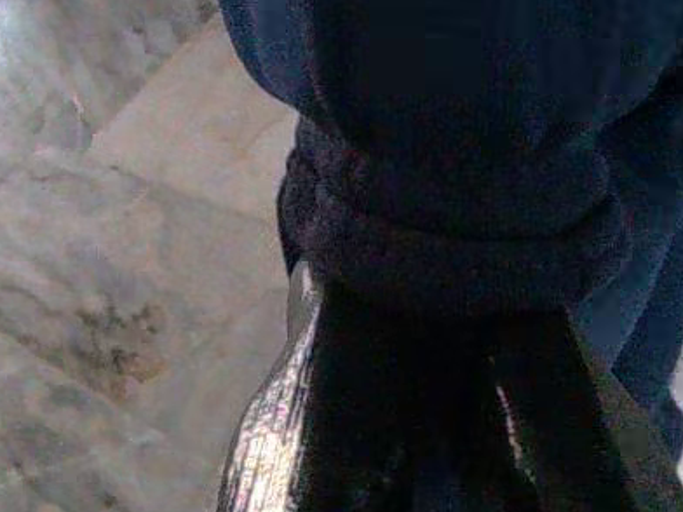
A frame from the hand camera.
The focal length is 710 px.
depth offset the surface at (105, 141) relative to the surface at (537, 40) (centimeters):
96.6
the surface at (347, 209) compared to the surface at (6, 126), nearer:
surface at (347, 209)
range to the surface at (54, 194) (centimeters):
107.3
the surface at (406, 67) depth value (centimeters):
6.3
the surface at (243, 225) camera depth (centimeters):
88.0
